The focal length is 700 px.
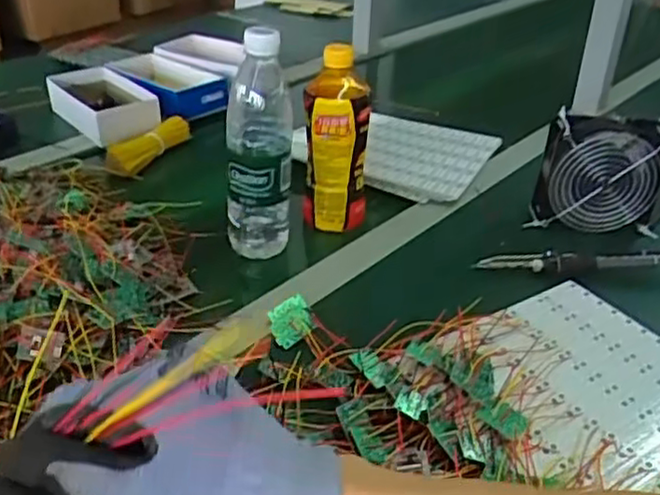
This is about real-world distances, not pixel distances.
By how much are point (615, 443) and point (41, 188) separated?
0.644 meters

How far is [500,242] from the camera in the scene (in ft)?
2.495

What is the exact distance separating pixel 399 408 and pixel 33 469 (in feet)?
1.035

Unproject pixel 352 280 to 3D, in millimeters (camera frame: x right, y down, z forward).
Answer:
(22, 33, 693)

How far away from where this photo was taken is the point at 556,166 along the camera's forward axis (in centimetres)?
76.0

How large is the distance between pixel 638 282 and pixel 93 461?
59.9cm

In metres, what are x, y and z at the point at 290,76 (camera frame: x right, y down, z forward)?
(-0.070, -0.306, 1.246)

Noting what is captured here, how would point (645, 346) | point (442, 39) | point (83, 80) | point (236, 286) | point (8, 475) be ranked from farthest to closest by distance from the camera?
1. point (442, 39)
2. point (83, 80)
3. point (236, 286)
4. point (645, 346)
5. point (8, 475)

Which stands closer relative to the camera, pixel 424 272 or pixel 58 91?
pixel 424 272

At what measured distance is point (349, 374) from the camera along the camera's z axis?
1.836 ft

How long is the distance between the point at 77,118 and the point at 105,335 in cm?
50.6

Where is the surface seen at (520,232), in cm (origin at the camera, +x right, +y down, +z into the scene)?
(21.2, -1.7, 78.4)

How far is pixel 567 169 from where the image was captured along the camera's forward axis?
759 millimetres

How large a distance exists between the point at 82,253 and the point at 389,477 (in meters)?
0.408

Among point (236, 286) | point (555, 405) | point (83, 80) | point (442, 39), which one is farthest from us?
point (442, 39)

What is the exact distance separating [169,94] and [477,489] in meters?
0.765

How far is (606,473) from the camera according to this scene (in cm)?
50.2

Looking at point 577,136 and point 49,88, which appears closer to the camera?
point 577,136

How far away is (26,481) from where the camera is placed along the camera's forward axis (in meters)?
0.261

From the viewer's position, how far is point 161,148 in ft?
3.132

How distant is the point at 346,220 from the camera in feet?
2.550

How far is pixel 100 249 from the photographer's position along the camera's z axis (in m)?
0.643

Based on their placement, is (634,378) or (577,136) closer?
(634,378)
